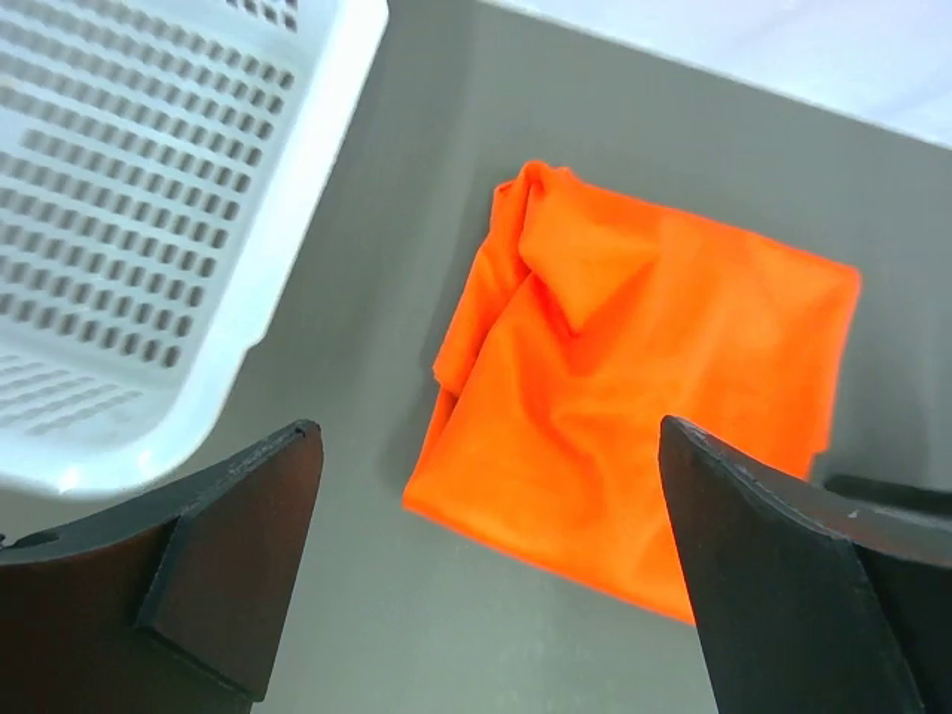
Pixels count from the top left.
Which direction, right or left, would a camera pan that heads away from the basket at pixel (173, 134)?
right
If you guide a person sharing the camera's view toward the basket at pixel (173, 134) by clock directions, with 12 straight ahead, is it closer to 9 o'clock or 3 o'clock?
9 o'clock
